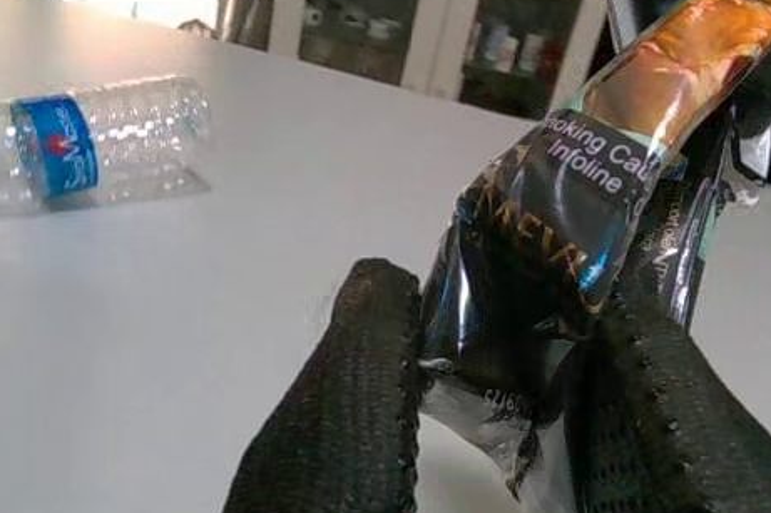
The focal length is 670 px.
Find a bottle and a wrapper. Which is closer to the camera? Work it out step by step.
Bottle: at (116, 142), depth ~ 33.0 cm
Wrapper: at (641, 149), depth ~ 7.5 cm
Comparison: 7.5 < 33.0
Answer: wrapper
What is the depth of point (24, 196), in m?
0.307
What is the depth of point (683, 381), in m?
0.067
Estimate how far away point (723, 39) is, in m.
0.084
